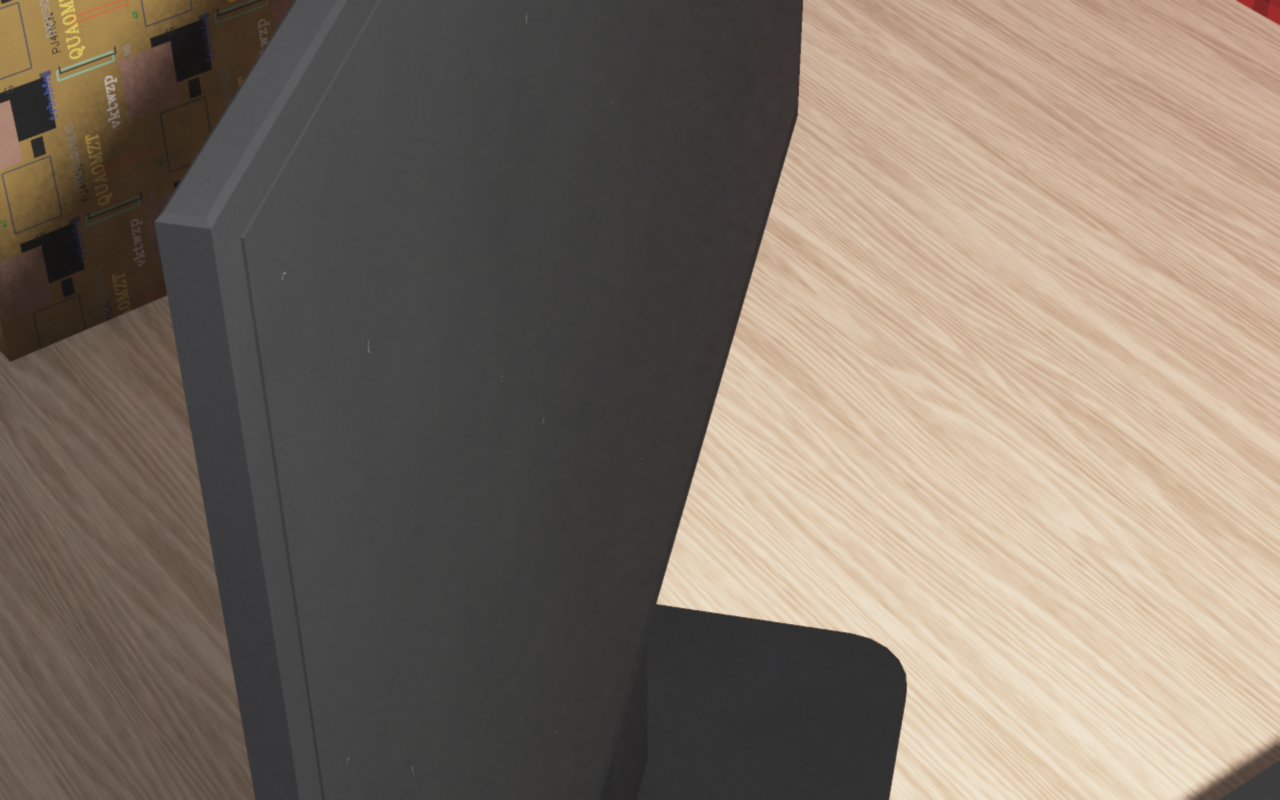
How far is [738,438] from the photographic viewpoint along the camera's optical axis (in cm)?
101.5

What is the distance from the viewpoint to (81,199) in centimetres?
103.3

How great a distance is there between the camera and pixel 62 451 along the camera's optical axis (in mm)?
1010

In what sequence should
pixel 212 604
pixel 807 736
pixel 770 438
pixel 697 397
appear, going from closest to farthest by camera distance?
pixel 697 397, pixel 807 736, pixel 212 604, pixel 770 438

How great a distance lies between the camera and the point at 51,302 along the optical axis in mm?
1053

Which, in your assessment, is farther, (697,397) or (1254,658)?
(1254,658)

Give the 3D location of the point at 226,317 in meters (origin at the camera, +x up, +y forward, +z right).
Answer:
(0.011, 0.319, -0.057)

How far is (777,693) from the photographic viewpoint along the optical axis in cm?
88.7

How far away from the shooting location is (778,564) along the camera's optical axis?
3.132 ft

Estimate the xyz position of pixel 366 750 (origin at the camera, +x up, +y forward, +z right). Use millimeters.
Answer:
(-64, 422, -50)

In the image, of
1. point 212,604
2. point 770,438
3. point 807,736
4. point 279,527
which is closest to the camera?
point 279,527

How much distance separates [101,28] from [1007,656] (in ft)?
1.529

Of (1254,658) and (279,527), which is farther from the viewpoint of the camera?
(1254,658)

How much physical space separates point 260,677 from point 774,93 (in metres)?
0.560

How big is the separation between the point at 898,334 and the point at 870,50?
0.247 meters

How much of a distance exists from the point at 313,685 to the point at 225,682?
0.538 m

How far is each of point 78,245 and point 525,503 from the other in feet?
1.869

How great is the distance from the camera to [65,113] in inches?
39.52

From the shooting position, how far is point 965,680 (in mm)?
905

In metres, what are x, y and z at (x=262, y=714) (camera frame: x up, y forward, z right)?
(-0.051, 0.373, -0.061)

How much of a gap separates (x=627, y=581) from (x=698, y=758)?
18.7 cm

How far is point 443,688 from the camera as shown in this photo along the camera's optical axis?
1.560 ft

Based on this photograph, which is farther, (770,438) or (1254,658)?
(770,438)
